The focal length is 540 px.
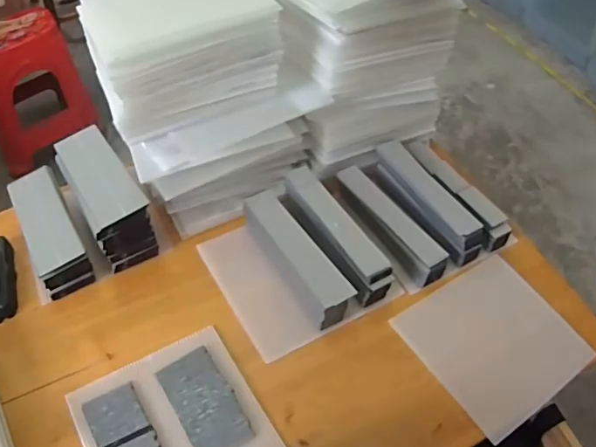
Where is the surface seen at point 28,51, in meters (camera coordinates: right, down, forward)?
(-0.934, -0.618, 1.634)

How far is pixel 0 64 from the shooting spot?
1.513 m

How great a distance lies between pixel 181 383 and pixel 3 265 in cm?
25.1

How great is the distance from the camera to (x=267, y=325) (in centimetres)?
50.3

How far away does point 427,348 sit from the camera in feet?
1.569

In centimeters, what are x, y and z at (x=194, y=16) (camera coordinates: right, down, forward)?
(-9.0, -18.1, 43.4)

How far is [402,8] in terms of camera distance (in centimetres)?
48.7

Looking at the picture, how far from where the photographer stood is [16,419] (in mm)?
432

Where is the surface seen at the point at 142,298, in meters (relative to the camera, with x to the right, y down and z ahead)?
(-0.160, 0.075, 0.529)

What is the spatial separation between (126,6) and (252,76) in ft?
0.457

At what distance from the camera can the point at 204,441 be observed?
42.0 cm

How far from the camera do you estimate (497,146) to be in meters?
1.924

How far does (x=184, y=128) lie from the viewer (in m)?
0.499

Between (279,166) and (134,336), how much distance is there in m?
0.243

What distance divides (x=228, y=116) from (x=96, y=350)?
26.2cm

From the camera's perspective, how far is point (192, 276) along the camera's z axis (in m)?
0.546
